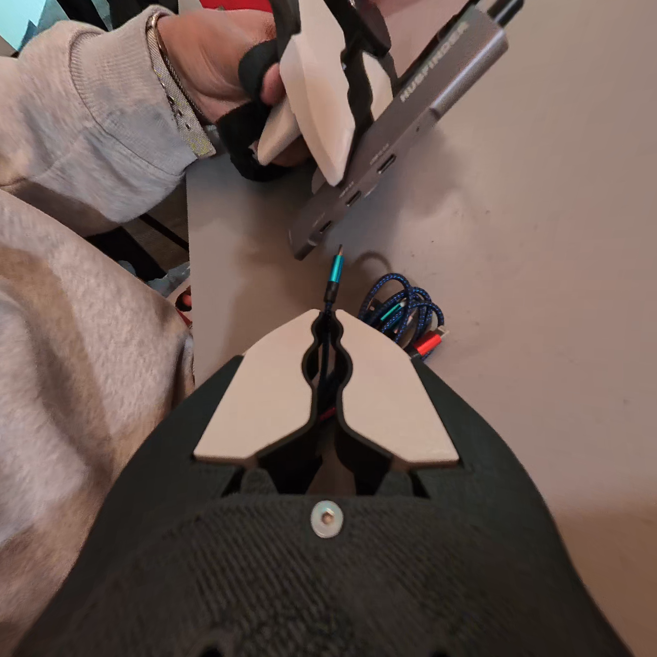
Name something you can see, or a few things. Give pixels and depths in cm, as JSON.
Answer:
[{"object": "pale table", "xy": [533, 248], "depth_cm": 15.4}, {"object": "teal plug", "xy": [337, 265], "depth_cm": 13.8}]

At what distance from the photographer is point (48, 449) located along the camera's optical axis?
0.600 feet

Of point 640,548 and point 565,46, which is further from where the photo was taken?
point 565,46

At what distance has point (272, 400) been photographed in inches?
3.12

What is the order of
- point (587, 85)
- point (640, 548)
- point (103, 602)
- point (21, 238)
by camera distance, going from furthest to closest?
1. point (21, 238)
2. point (587, 85)
3. point (640, 548)
4. point (103, 602)

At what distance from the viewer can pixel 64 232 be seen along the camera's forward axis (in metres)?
0.227

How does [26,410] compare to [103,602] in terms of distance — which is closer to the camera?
[103,602]

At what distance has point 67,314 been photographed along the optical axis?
0.699ft

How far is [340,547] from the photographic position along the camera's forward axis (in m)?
0.047

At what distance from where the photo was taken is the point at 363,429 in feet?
0.236

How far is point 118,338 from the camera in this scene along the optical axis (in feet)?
0.737

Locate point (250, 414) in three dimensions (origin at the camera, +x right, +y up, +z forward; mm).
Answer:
(-21, -23, 75)

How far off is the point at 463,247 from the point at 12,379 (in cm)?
29.1

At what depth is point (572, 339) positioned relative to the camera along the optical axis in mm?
137

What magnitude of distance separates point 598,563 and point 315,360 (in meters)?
0.142

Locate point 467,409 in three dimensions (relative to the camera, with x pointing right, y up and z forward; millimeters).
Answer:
(39, -23, 78)

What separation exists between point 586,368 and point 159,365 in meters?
0.284
